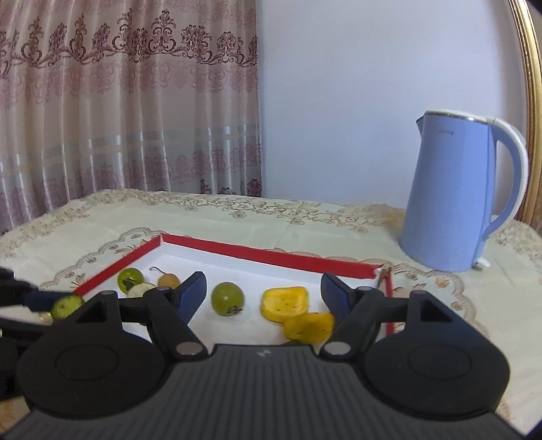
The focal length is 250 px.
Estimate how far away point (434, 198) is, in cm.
30.0
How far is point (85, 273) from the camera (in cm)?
30.4
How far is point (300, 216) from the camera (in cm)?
50.2
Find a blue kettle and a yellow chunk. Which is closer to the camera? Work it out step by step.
Blue kettle: pixel (449, 225), depth: about 28.6 cm
Yellow chunk: pixel (281, 303), depth: about 23.5 cm
Compare the depths: 23.5 < 28.6
Answer: yellow chunk
